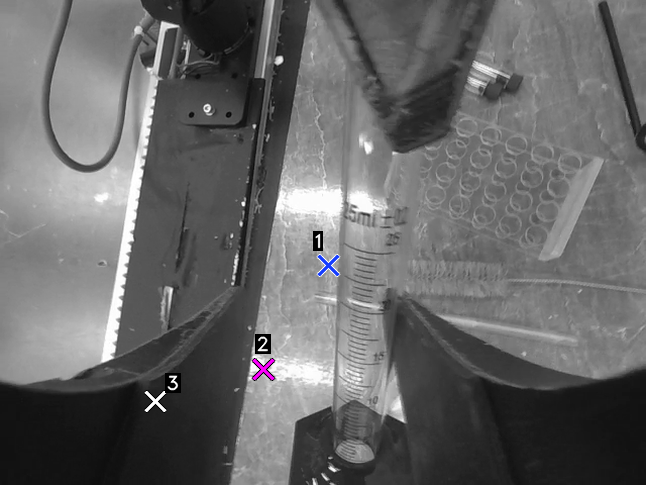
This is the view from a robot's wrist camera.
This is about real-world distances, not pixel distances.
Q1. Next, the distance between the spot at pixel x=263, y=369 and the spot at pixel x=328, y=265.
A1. The distance from the spot at pixel x=263, y=369 to the spot at pixel x=328, y=265 is 10.7 centimetres.

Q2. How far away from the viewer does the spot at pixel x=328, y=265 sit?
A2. The range from the camera to the spot at pixel x=328, y=265 is 34.2 centimetres.

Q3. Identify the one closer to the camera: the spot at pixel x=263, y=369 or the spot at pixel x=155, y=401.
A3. Measured from the camera, the closer of the spot at pixel x=263, y=369 and the spot at pixel x=155, y=401 is the spot at pixel x=155, y=401.

